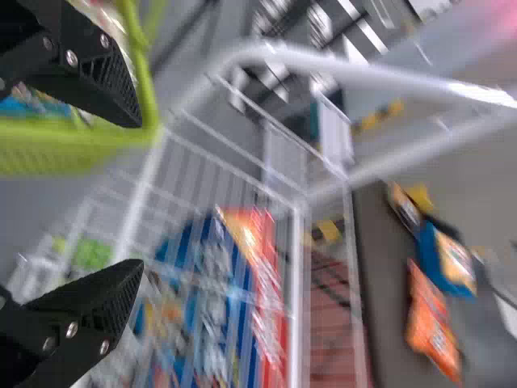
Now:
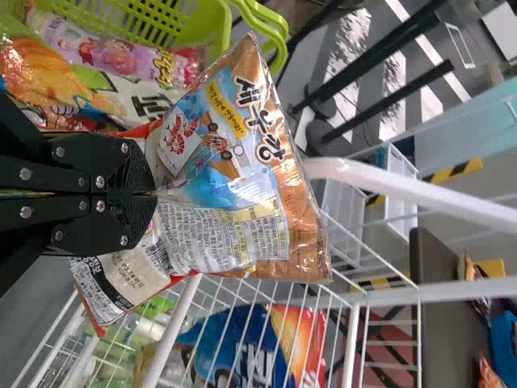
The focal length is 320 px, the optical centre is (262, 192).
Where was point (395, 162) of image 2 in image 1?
[327, 111]
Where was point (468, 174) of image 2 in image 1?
[394, 116]
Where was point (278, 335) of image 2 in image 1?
[230, 232]
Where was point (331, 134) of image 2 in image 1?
[265, 93]
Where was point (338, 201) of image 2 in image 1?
[280, 156]
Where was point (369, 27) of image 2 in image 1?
out of view
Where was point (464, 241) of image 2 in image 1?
[393, 173]
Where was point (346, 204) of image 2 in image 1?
[287, 158]
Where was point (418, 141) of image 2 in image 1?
[346, 91]
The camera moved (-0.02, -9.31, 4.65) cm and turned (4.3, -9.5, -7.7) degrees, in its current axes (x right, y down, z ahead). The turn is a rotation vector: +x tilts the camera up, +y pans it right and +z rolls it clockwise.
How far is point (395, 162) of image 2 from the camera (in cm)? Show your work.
Match in image 1: (327, 111)
Lens distortion: small
With the camera's turn undone = (327, 111) rotated by (-4.3, 9.5, 7.7) degrees = (392, 146)
Parallax in y = 146 − 162 = -16 px
Pixels from centre = 146 − 192 = -46 px
Depth = (focal length × move down − pixels from centre × move ahead) / parallax = (320 × (-9.31) − (-46) × 4.65) / (-16) = (-2979.2 − (-213.9)) / (-16) = -2765.3 / (-16) = 172.8 cm
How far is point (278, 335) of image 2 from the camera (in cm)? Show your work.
Match in image 1: (230, 232)
Lens distortion: small
With the camera's turn undone = (230, 232) rotated by (-4.3, 9.5, 7.7) degrees = (276, 255)
Parallax in y = 255 − 335 = -80 px
Pixels from centre = 255 − 192 = 63 px
Depth = (focal length × move down − pixels from centre × move ahead) / parallax = (320 × (-9.31) − 63 × 4.65) / (-80) = (-2979.2 − 292.95) / (-80) = -3272.15 / (-80) = 40.9 cm
